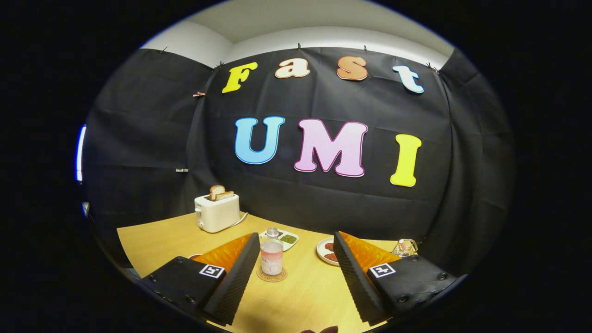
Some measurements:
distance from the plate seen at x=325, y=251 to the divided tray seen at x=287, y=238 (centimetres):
15.5
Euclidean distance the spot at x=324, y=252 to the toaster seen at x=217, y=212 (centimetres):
45.7
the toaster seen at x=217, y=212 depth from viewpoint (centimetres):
54.4
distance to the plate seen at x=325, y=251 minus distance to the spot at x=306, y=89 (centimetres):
-25.3
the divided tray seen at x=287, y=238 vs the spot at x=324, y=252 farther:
divided tray seen at x=287, y=238
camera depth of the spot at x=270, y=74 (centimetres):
78.1
